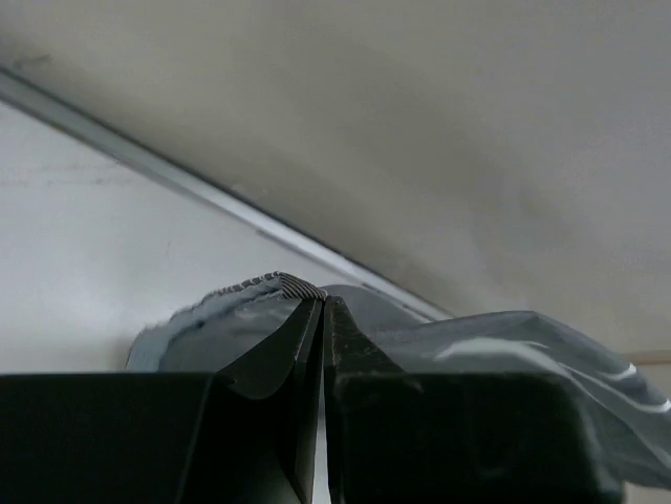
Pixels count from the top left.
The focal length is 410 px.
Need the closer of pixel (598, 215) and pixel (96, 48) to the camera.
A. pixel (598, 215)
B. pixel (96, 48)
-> B.
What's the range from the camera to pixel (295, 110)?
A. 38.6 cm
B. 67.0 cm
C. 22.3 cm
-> A.
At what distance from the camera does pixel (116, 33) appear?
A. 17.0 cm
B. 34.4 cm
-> B.
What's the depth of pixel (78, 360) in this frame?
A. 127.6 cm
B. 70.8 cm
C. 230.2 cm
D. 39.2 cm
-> D.
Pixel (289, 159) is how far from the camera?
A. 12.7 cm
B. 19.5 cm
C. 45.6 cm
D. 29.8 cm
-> C.
